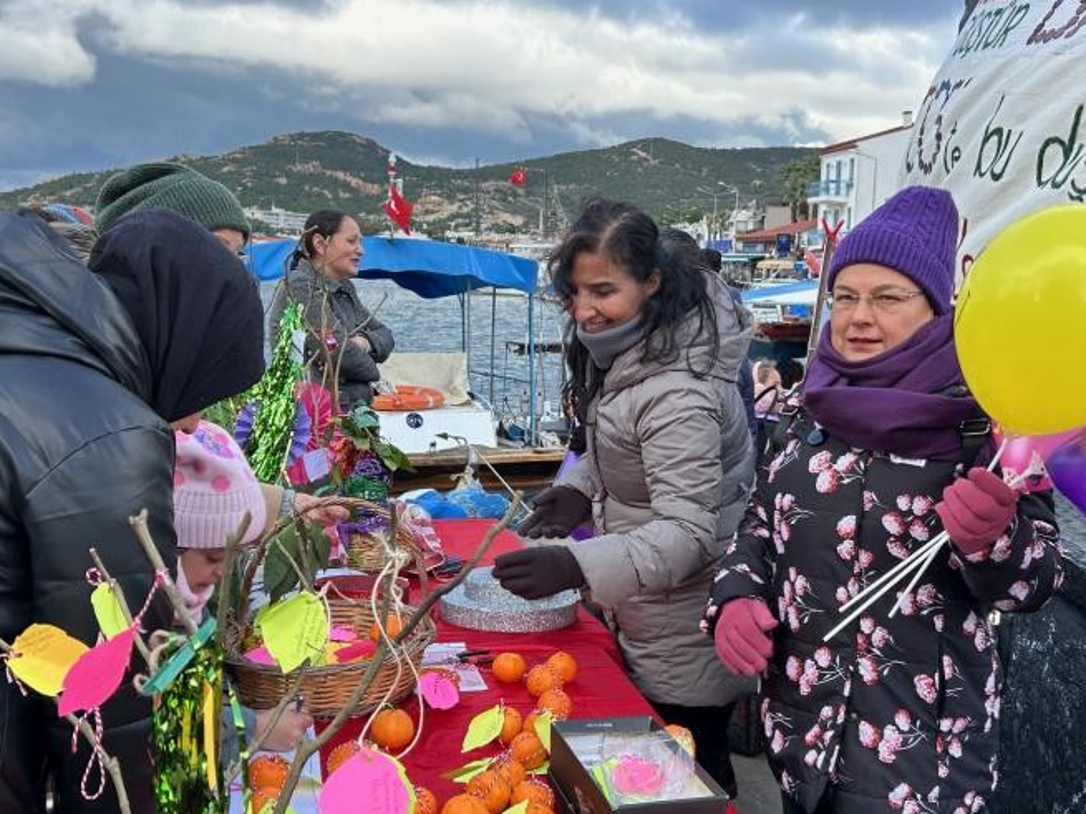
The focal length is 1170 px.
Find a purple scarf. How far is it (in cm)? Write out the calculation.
Location: (894, 397)
Opposite edges: (804, 390), (980, 408)
Apparent span = sqrt((980 - 804)^2 + (408 - 390)^2) = 177 px
Real span: about 23.4 cm
Depth = focal length * real span / apparent span = 1170 * 23.4 / 177 = 154.7 cm
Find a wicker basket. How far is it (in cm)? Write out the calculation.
Location: (330, 677)
Opposite edges: (234, 677), (430, 642)
Apparent span = sqrt((430 - 234)^2 + (677 - 642)^2) = 199 px
Real span: about 29.0 cm
Depth = focal length * real span / apparent span = 1170 * 29.0 / 199 = 170.5 cm
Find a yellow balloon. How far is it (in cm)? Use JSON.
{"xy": [1063, 319], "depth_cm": 129.3}
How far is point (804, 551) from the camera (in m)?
1.621
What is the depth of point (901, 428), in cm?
152.1
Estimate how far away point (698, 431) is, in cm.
199.3
